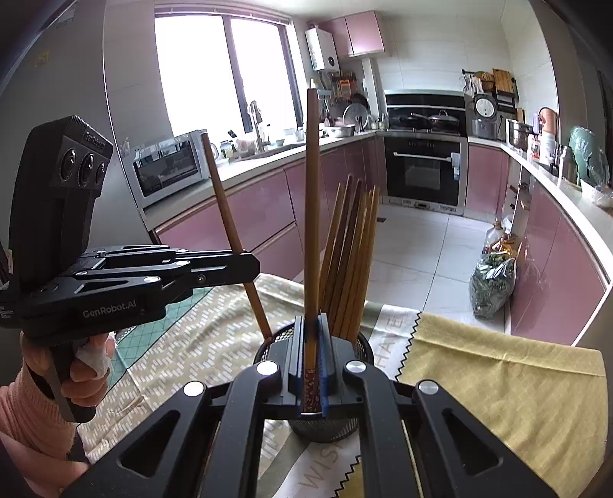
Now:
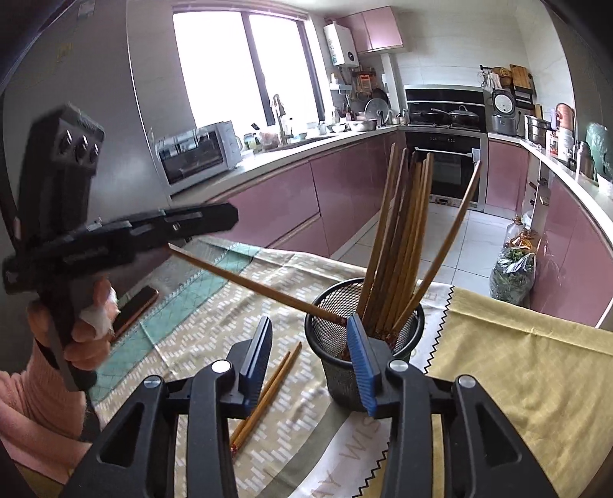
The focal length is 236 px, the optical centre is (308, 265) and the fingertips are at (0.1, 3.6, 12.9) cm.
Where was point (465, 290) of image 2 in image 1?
[433, 316]
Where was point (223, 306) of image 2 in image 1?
[189, 331]
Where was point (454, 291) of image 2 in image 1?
[421, 317]
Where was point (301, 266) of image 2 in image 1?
[265, 290]
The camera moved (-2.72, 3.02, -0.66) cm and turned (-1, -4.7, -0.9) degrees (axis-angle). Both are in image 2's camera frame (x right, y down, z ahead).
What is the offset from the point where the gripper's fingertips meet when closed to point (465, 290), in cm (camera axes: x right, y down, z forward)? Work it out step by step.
Same point in image 1: (433, 316)
Lens distortion: too large to triangulate
Estimated depth ≈ 25.8 cm
Right of the camera ≈ 20.7 cm
Down from the camera ≈ 3.3 cm
From the fingertips = (right, down, depth) - fingertips = (20.7, 3.3, 25.8) - (0.1, 3.6, 12.9) = (20.6, -0.3, 12.9) cm
Between the fingers? no
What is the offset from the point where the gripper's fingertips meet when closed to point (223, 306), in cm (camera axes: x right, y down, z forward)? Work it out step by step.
Same point in image 1: (189, 331)
Lens distortion: too large to triangulate
Estimated depth ≈ 35.2 cm
Right of the camera ≈ -13.4 cm
Down from the camera ≈ 6.5 cm
From the fingertips = (right, down, depth) - fingertips = (-13.4, 6.5, 35.2) - (0.1, 3.6, 12.9) = (-13.5, 2.9, 22.3) cm
Between the fingers? no
